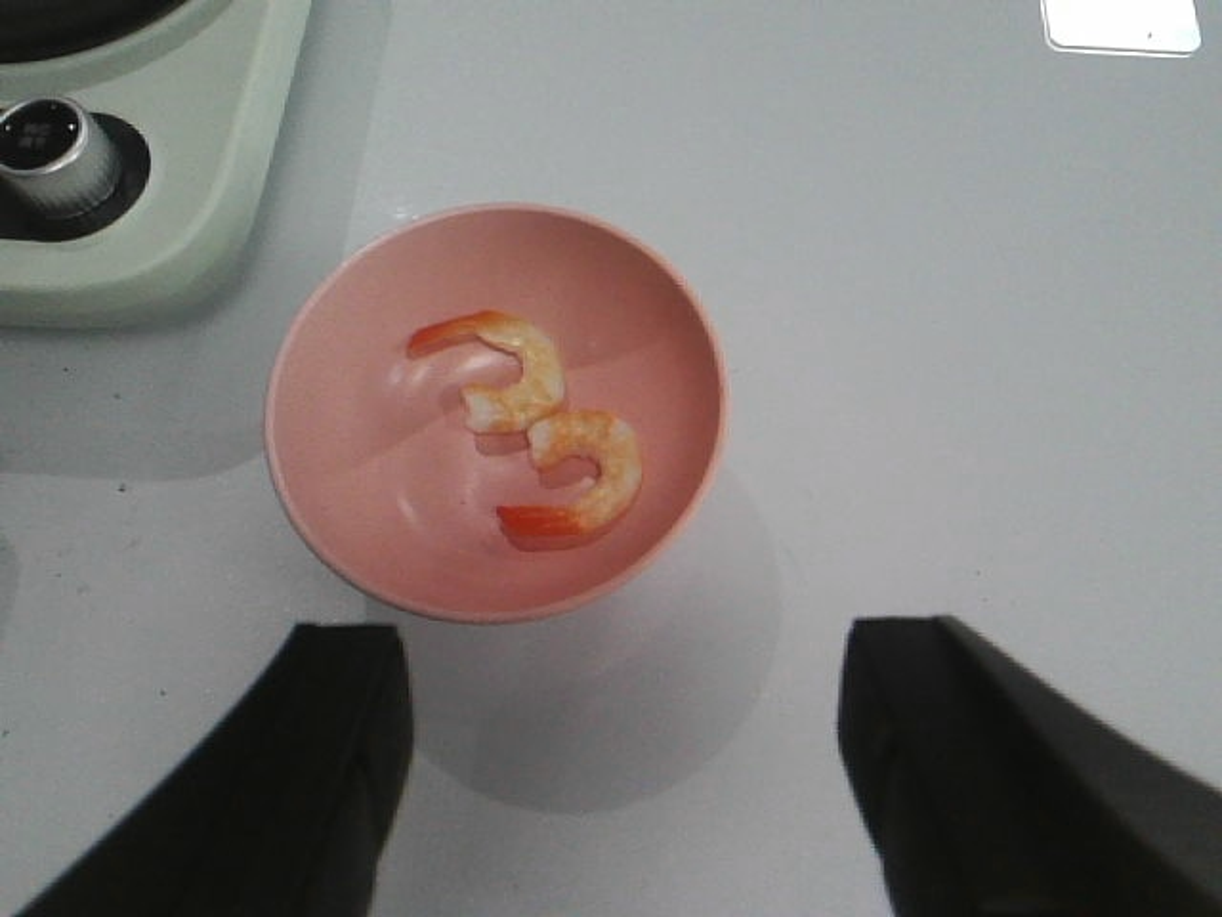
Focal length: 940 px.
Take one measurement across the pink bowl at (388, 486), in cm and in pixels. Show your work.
Physical size ≈ 13.2 cm
Edges: (266, 413), (724, 413)
Apparent size = 724 - 266 = 458 px
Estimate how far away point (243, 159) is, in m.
0.315
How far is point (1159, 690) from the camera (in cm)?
29.7
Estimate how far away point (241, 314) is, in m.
0.355
